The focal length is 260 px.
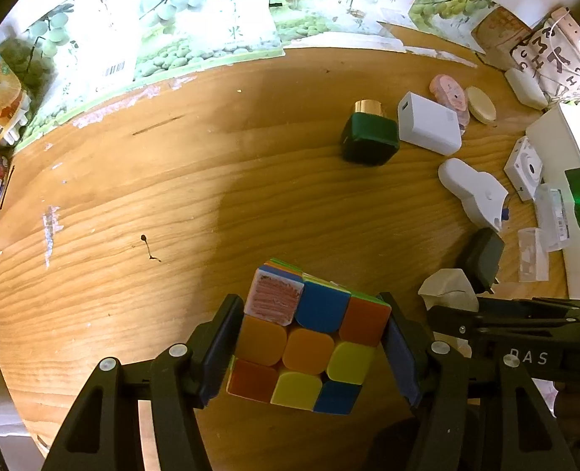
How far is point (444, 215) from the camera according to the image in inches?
7.81

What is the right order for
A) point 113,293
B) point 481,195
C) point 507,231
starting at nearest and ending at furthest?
point 113,293 → point 481,195 → point 507,231

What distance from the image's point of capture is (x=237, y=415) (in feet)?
0.51

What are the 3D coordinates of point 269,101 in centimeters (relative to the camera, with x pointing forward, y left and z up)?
(19.5, 1.8, 11.2)

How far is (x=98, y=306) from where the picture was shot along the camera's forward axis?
0.508 ft

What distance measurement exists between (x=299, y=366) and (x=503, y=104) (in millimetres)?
427

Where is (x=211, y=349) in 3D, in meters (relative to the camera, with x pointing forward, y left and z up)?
(0.078, 0.027, -0.038)

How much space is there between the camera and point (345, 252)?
0.18 meters

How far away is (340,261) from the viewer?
18.1 cm

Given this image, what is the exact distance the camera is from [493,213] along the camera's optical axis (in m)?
0.18

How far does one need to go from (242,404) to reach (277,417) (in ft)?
0.09

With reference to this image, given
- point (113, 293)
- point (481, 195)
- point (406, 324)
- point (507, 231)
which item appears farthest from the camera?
point (507, 231)

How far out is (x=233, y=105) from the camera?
0.627ft

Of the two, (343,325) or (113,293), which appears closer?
(343,325)

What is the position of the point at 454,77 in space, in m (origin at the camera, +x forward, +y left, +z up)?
(0.236, -0.210, 0.206)

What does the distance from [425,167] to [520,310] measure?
15.0cm

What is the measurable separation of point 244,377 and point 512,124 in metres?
0.43

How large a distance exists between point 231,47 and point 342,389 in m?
0.28

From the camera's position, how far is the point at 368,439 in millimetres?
160

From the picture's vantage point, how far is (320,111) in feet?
0.65

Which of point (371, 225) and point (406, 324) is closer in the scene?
point (406, 324)

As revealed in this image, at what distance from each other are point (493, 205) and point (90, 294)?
36.0 centimetres

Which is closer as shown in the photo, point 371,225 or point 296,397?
point 296,397
